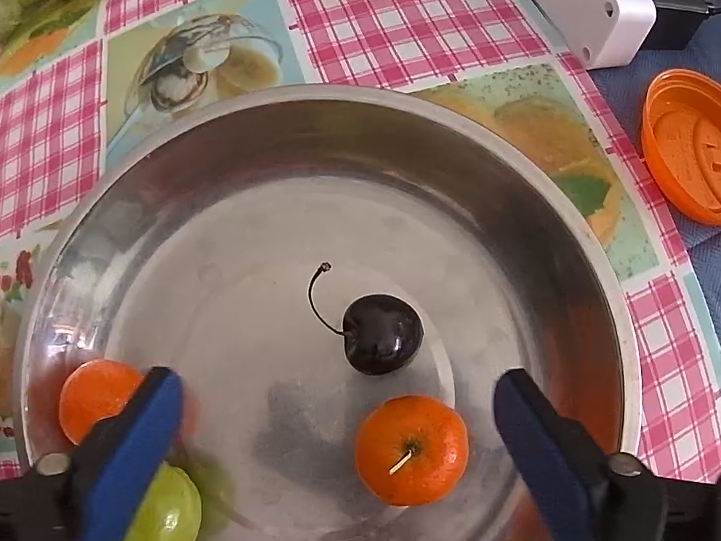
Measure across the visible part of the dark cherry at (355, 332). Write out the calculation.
Actual span ≈ 2.2 cm
Edges: (345, 354), (375, 294)
Span in pixels = √((375 − 345)² + (354 − 294)²) = 67 px
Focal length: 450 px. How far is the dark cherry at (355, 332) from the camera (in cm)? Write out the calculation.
Distance from the camera = focal length × actual span / span in pixels = 450 × 2.2 / 67 = 14.8 cm
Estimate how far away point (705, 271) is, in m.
0.15
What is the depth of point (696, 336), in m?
0.14
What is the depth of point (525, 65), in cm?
19.6
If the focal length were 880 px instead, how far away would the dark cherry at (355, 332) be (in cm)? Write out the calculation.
Distance from the camera = focal length × actual span / span in pixels = 880 × 2.2 / 67 = 28.9 cm
